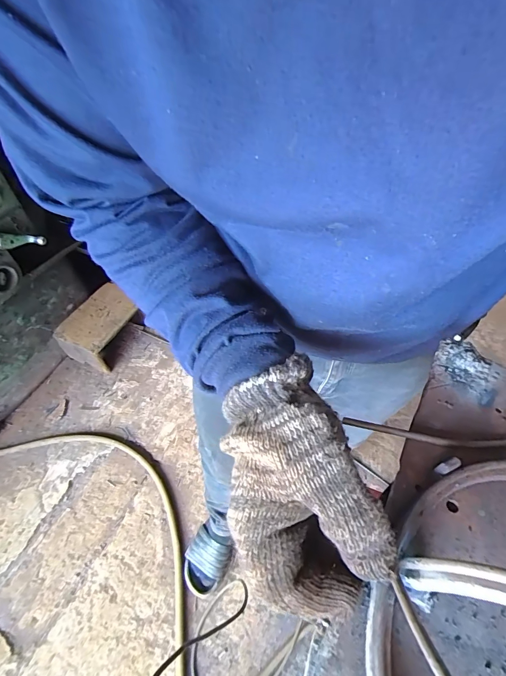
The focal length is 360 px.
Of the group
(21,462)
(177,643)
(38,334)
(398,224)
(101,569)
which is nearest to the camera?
(398,224)

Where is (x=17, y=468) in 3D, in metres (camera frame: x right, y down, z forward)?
(-0.707, 0.391, 1.086)

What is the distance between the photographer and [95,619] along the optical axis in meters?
0.864

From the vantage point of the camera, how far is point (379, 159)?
162mm

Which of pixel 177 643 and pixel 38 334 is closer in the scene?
pixel 177 643

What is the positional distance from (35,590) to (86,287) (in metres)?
0.914

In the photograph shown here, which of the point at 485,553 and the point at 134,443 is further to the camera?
the point at 134,443

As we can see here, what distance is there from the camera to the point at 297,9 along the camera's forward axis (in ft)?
0.482

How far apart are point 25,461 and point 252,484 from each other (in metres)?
1.162

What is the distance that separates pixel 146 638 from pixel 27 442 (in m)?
0.647

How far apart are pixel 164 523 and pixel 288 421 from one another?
949mm

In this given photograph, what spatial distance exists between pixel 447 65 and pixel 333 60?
4.6 cm

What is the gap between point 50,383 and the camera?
1251 millimetres

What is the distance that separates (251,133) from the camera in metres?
0.180

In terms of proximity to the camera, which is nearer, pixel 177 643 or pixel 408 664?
pixel 408 664

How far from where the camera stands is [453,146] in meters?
0.143

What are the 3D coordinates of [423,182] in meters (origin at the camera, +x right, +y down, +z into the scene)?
(0.073, -0.067, 0.155)

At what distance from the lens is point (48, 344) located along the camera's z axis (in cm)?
126.6

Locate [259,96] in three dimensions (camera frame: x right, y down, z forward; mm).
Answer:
(3, -113, 169)

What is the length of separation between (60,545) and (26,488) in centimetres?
20.4

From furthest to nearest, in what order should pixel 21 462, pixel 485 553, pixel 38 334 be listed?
pixel 38 334
pixel 21 462
pixel 485 553

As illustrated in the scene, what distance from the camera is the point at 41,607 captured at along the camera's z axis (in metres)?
0.886

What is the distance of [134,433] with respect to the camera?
113.8cm
